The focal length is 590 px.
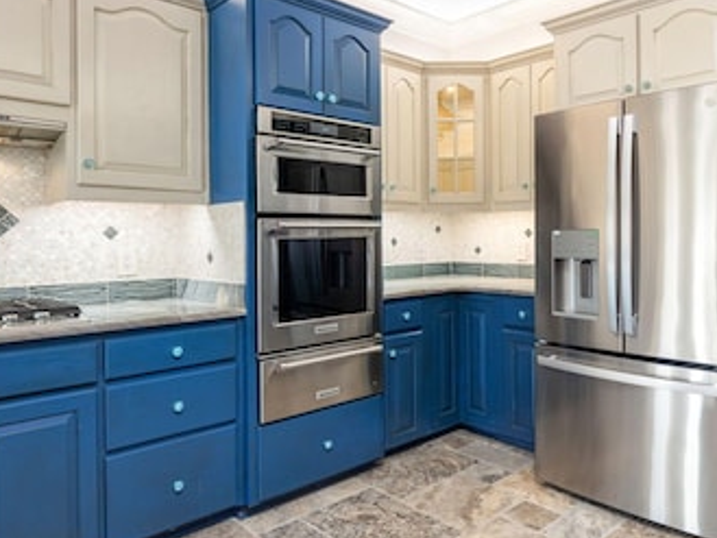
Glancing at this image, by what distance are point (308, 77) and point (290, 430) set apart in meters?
1.68

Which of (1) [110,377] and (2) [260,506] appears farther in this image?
(2) [260,506]

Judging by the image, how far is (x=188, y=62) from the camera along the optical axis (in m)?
2.85

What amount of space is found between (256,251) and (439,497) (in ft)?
4.80

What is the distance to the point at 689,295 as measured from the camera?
7.41 ft

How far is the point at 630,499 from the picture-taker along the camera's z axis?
8.16 ft

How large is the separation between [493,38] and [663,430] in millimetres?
3023

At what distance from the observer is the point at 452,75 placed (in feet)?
12.8

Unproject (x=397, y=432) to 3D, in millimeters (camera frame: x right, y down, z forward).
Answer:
(243, 934, 3385)

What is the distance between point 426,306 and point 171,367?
5.07 ft

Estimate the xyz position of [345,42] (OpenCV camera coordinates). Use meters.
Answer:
(-0.05, -1.15, 2.97)

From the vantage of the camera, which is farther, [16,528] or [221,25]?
[221,25]

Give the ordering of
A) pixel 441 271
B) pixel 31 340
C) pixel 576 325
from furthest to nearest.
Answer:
pixel 441 271 > pixel 576 325 > pixel 31 340

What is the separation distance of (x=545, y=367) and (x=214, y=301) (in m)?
1.64

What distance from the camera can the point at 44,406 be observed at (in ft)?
7.34

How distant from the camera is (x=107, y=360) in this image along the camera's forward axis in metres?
2.37

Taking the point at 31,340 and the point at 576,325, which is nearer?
the point at 31,340

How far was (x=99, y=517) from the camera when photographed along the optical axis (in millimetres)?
2360

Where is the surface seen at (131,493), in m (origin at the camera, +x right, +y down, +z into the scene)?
(-0.87, 0.87, 2.43)

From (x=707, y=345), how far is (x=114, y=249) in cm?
272

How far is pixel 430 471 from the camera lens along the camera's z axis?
316 centimetres

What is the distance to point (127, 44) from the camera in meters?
2.68

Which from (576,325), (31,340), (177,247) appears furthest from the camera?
(177,247)
